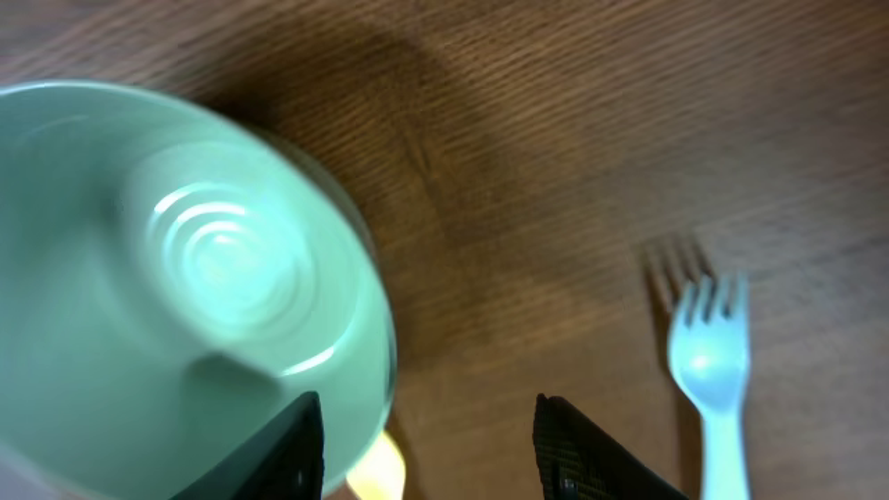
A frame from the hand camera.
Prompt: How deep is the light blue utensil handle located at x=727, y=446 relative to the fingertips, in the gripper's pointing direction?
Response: 5.3 cm or so.

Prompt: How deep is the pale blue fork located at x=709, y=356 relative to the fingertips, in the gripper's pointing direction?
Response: 5.4 cm or so.

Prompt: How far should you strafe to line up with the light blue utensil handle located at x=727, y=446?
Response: About 10.9 cm to the right.

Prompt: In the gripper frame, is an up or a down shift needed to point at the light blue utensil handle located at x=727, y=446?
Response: It's down in the gripper's frame.

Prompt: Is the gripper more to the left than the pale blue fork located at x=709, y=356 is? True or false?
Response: true

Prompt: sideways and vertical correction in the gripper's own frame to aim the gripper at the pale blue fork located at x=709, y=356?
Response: You'd move 9.3 cm to the right and 2.7 cm down.

